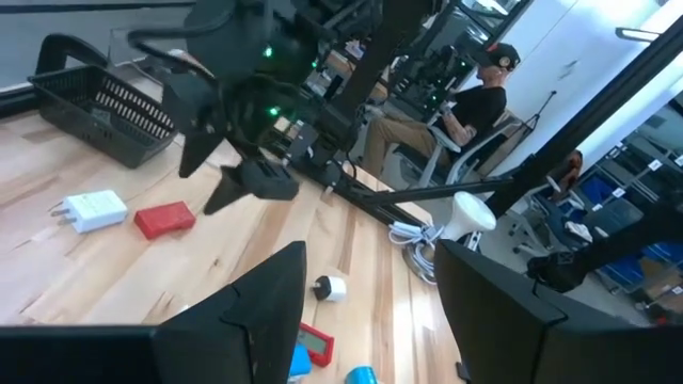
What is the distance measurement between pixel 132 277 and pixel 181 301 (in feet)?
0.182

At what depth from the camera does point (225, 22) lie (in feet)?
0.805

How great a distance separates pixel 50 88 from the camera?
43.3cm

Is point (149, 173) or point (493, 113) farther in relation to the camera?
point (493, 113)

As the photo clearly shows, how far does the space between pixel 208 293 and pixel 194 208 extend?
136 millimetres

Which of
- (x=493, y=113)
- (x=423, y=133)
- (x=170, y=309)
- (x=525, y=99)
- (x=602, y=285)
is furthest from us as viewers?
(x=602, y=285)

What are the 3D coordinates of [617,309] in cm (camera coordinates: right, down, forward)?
(341.5, 143.3, 426.7)

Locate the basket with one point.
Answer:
(107, 107)

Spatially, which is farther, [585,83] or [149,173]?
[585,83]

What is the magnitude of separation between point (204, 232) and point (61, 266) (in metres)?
0.158

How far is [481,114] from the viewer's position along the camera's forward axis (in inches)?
85.52

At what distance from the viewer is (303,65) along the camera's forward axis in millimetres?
306

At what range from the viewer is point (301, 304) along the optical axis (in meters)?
0.096

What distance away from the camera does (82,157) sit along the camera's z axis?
433 mm

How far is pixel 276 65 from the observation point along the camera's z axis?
27.5 cm

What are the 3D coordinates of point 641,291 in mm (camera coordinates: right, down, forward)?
(4069, 1319, 4666)

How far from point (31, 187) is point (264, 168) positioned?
0.869ft

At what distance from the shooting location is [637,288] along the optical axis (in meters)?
4.676
